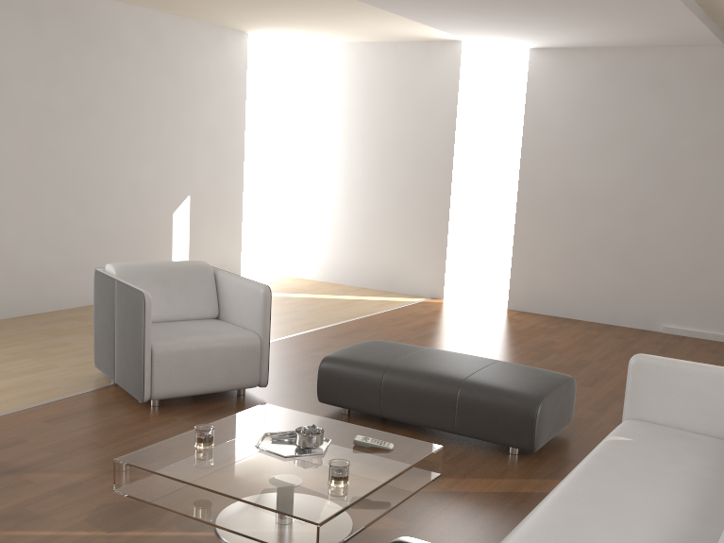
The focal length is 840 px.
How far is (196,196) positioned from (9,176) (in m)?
2.13

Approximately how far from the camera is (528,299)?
8178 mm

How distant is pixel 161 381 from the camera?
4.53 metres

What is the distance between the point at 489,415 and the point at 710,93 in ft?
14.7

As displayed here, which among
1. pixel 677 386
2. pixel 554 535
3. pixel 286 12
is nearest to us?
pixel 554 535

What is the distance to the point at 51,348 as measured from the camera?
577 centimetres

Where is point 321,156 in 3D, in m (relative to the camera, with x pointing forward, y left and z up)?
(9.26, 0.44, 1.26)

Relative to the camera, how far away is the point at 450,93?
27.6ft

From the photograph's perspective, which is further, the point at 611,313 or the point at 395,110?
the point at 395,110

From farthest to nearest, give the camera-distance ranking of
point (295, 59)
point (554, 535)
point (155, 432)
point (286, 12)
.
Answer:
point (295, 59), point (286, 12), point (155, 432), point (554, 535)

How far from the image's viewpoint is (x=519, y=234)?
8.16m

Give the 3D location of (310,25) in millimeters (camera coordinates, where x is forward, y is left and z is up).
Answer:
(7970, 487, 2308)

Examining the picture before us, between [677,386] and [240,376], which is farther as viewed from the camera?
[240,376]

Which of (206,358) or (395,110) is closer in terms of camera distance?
(206,358)

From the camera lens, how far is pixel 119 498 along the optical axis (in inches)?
134

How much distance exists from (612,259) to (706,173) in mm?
1109

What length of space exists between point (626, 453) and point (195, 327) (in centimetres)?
271

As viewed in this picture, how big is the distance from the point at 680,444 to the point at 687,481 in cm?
41

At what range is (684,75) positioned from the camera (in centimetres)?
726

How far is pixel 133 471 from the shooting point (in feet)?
10.2

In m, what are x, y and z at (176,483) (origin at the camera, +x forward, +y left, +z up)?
(3.15, 0.70, -0.80)

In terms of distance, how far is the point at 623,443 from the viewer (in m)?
3.25

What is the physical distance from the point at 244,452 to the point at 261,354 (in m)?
1.72
